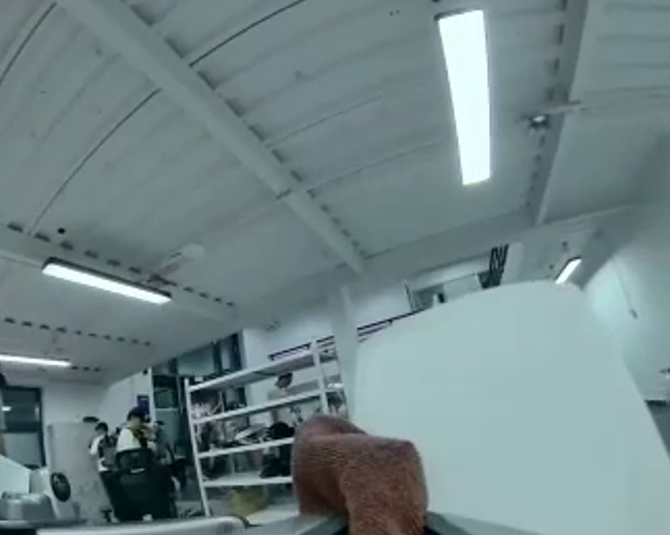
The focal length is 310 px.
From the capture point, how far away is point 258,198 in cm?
264.9

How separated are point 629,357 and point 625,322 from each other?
513 millimetres

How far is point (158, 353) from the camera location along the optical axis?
178.09 inches

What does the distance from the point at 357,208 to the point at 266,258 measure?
114.4 centimetres

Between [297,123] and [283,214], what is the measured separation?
952mm

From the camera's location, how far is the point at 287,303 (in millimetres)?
4002

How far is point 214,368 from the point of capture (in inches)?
214.77

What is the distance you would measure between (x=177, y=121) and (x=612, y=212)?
4.092 metres

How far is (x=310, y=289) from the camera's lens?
154.94 inches

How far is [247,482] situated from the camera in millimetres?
2832

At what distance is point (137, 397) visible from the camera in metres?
5.015

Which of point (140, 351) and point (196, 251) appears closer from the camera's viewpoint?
point (196, 251)

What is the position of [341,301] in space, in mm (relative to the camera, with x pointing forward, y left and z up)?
(3687, -68, -394)

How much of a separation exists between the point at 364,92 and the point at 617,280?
12.651ft

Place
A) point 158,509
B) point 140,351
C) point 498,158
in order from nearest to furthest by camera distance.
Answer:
point 158,509 → point 498,158 → point 140,351

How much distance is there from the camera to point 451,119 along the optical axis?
6.987 ft

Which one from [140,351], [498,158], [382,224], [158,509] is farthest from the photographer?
[140,351]

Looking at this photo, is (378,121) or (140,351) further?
(140,351)

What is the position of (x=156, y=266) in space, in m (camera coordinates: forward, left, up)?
(3.148, 1.835, 0.079)

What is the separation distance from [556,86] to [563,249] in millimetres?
3026

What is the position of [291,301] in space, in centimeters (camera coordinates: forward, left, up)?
(398.4, 55.5, -41.9)

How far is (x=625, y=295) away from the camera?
3.016m

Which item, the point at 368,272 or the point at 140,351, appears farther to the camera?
the point at 140,351
